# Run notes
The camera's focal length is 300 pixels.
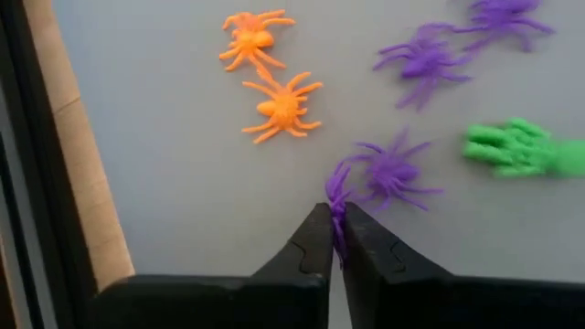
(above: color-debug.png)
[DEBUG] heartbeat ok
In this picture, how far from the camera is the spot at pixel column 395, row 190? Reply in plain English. Somewhere near 4.1 inches.
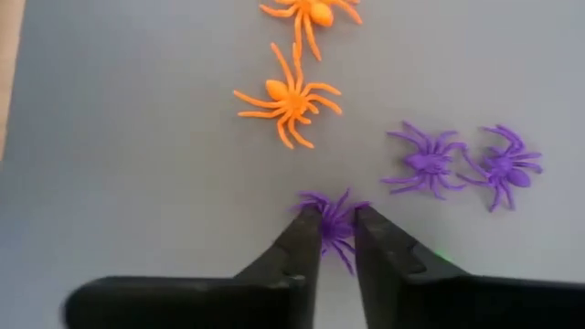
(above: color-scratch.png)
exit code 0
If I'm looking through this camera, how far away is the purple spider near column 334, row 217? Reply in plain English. It's 4.2 inches away.
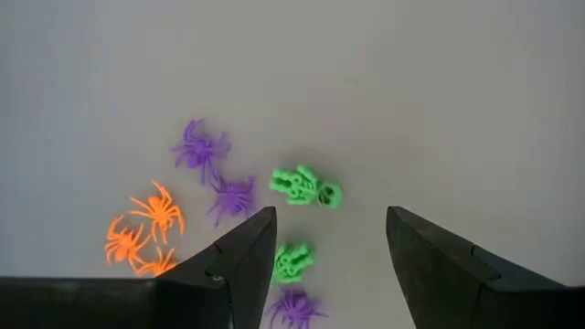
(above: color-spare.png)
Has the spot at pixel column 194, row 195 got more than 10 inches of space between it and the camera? nope
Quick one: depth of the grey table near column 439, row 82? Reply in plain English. Approximately 5.5 inches.
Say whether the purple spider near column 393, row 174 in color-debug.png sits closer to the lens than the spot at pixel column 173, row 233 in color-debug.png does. yep
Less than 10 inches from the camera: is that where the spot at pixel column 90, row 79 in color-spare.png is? yep
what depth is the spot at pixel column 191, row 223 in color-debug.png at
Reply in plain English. I'd say 4.8 inches.
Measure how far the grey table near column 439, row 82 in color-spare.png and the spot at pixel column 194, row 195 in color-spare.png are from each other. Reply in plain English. Around 5.5 inches.
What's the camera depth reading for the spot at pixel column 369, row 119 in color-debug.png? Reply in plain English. It's about 4.3 inches away.
